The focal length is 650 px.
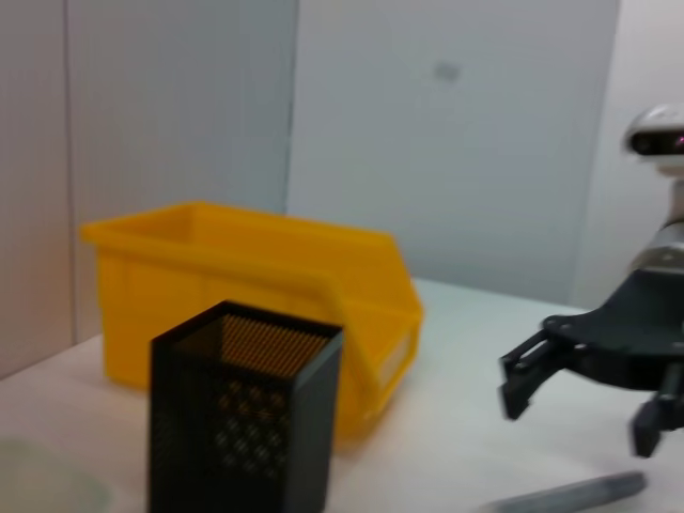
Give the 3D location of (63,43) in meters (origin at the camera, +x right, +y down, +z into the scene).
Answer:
(-0.198, -0.158, 0.481)

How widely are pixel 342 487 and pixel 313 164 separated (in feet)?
1.862

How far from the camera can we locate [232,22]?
0.694 metres

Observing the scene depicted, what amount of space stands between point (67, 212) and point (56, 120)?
0.071 metres

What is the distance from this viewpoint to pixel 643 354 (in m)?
0.321

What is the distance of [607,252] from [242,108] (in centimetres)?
51.7

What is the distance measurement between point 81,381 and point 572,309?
0.549 meters

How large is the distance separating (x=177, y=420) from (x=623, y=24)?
77.0 cm

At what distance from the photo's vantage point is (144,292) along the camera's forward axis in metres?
0.444

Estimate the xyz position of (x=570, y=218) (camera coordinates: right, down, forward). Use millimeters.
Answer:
(313, -55, 870)

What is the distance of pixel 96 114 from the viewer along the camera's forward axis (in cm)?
52.4

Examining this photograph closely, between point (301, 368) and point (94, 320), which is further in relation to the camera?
point (94, 320)

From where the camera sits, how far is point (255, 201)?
81.3 centimetres

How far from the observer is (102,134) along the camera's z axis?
532mm

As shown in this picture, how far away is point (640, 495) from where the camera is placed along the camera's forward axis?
40.8 centimetres

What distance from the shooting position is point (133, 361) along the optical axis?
466 mm

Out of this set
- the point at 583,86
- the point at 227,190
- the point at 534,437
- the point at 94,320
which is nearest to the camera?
the point at 534,437

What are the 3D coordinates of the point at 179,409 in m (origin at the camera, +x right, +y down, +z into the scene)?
(-0.070, 0.068, 0.296)

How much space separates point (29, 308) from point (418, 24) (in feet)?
1.907

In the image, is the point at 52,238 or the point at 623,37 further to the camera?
the point at 623,37

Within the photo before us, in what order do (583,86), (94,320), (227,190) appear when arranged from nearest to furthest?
(94,320)
(227,190)
(583,86)

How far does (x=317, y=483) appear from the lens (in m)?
0.341
